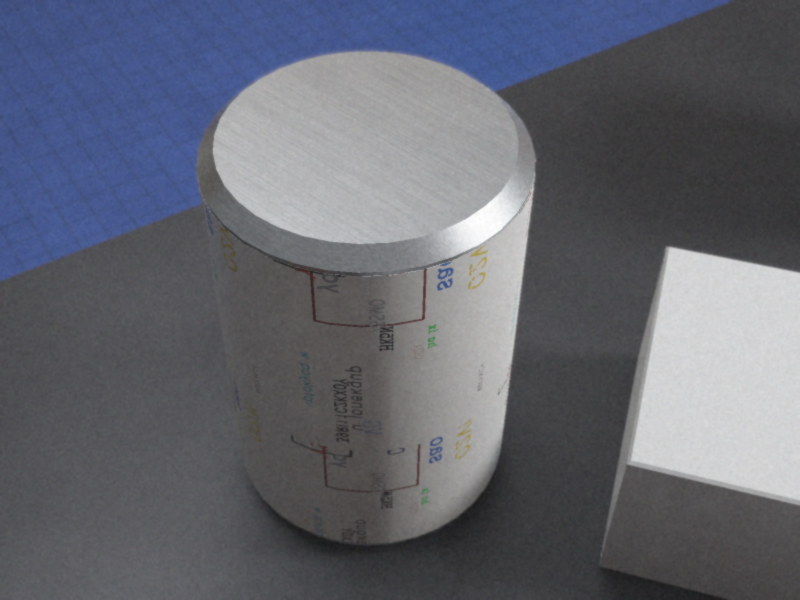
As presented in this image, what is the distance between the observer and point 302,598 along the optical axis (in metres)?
0.285

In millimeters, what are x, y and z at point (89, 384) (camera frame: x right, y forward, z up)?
(-93, 333, -25)

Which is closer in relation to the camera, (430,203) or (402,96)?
(430,203)

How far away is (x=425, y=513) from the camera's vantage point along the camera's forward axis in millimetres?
286

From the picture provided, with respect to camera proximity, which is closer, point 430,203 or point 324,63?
point 430,203

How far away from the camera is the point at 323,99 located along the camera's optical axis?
0.249 m

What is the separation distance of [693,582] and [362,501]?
0.289 feet

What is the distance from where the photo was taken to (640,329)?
13.79 inches

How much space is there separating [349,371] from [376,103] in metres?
0.060

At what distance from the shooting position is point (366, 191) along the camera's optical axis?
0.228m

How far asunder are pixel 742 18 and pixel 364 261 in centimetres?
31.9

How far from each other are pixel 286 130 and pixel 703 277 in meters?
0.125

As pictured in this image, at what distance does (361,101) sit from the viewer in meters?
0.249

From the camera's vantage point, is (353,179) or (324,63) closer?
(353,179)

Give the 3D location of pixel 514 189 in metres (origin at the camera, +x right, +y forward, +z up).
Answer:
(0.024, 0.231, 0.023)

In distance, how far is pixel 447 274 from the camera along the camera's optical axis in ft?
0.733

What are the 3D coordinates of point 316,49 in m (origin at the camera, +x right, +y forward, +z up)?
(-0.127, 1.685, 0.381)

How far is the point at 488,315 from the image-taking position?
244 millimetres

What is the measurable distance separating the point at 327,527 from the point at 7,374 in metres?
0.117

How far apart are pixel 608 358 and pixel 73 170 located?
1264mm

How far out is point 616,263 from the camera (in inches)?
14.59
